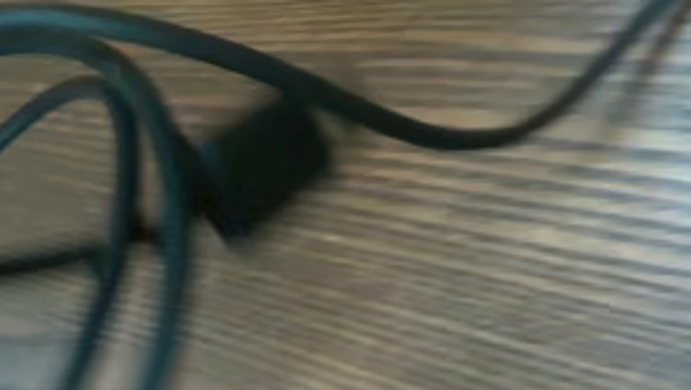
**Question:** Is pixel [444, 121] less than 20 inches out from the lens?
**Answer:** yes

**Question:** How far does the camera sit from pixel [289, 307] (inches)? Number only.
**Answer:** 8.2

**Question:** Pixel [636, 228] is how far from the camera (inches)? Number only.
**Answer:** 6.2

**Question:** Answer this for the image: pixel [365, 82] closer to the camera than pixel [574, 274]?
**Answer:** no

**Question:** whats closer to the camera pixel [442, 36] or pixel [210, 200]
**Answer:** pixel [442, 36]

